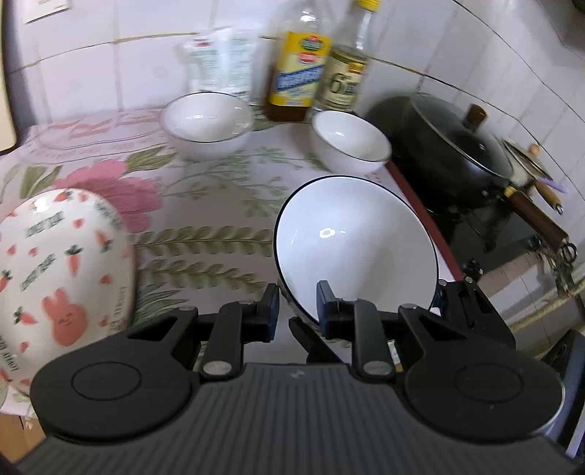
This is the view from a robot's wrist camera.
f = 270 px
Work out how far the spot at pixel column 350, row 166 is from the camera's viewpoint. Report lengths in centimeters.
34.7 centimeters
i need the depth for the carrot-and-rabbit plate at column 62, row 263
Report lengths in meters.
0.186 meters
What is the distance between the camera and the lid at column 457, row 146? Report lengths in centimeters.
35.8 centimeters
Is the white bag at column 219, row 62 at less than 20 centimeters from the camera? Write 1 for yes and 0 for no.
0
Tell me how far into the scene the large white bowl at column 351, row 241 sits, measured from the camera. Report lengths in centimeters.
20.3 centimeters
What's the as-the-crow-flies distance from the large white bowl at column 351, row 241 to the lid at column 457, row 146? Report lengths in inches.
11.5 inches
